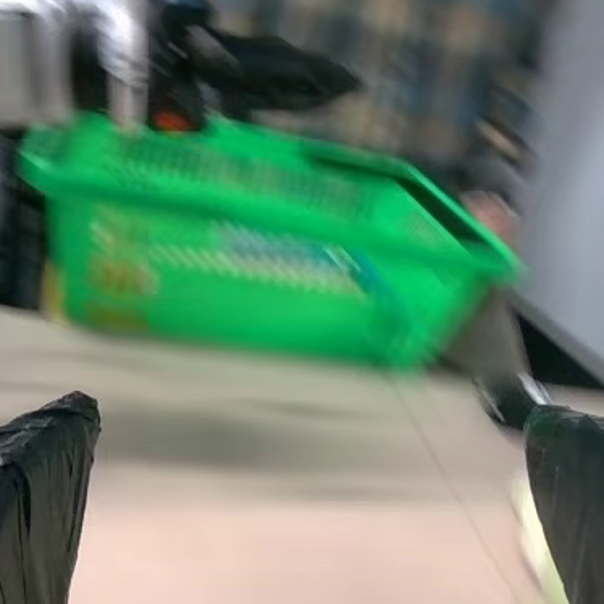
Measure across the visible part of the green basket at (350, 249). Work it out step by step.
Real size ≈ 38.0 cm
Edges: (49, 209), (515, 271)
Apparent size = √((515 − 49)² + (271 − 209)²) = 470 px
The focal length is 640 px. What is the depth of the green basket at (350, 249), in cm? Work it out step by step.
Distance = focal length × real size / apparent size = 640 × 38.0 / 470 = 51.7 cm
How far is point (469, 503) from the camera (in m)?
0.429
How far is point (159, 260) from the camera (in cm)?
50.2
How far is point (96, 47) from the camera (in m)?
0.311
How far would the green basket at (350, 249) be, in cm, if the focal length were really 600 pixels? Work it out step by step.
Distance = focal length × real size / apparent size = 600 × 38.0 / 470 = 48.5 cm
